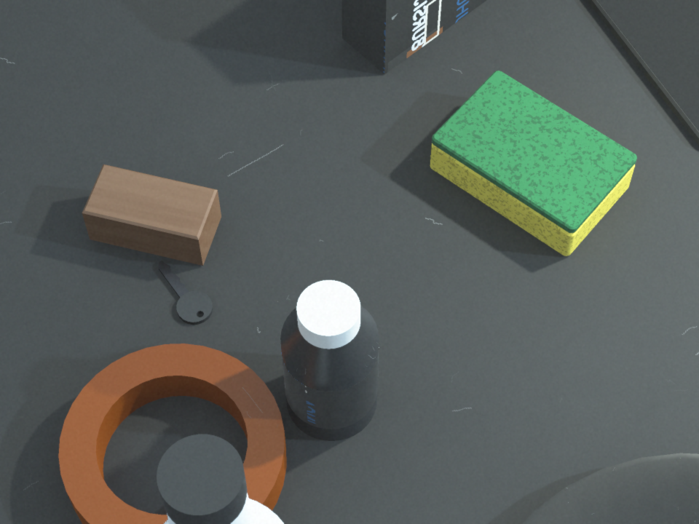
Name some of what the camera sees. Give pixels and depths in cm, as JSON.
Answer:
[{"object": "sponge", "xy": [532, 161], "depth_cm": 81.2}]

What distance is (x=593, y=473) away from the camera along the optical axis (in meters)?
0.732

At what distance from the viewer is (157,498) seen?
2.439ft

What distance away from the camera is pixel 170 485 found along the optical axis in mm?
500

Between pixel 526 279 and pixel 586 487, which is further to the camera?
pixel 526 279

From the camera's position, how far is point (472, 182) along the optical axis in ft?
2.704

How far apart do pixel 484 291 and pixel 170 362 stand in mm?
178

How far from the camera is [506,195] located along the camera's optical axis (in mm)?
810

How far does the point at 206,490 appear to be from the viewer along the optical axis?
1.636ft

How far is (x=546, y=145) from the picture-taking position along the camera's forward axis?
0.818 meters

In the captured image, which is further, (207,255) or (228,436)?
(207,255)

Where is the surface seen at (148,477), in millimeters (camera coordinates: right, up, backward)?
(-103, -111, -749)

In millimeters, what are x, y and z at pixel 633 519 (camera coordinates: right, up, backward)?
(141, -128, -725)

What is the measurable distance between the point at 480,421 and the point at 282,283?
0.442 feet

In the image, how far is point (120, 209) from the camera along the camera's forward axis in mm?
798

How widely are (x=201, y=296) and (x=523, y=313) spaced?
0.177m

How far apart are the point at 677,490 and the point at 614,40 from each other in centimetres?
30.0

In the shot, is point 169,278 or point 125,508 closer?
point 125,508
